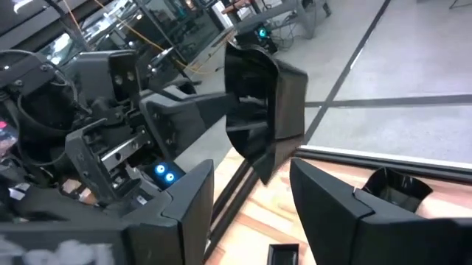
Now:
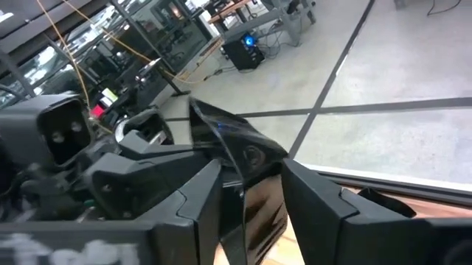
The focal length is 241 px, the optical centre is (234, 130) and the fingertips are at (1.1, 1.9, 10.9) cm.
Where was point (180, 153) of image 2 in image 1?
[215, 95]
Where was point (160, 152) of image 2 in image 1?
[198, 96]
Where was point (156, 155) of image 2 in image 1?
[195, 98]
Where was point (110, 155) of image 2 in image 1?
[158, 95]
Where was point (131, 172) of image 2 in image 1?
[175, 106]
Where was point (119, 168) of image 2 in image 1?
[165, 103]
